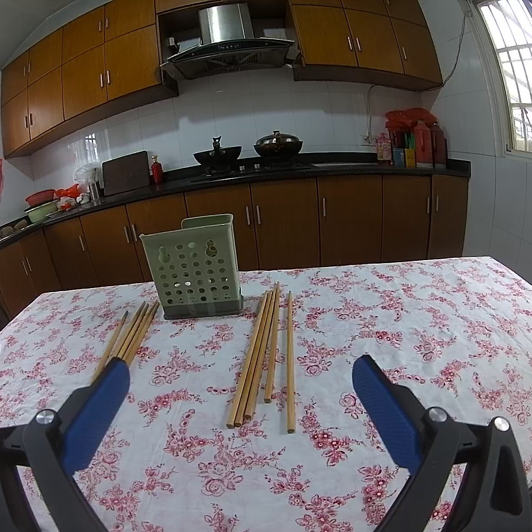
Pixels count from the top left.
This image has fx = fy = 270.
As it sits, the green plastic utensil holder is fourteen centimetres tall.
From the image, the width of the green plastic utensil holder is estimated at thirteen centimetres.
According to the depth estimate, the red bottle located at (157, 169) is one hundred eighty-five centimetres from the camera.
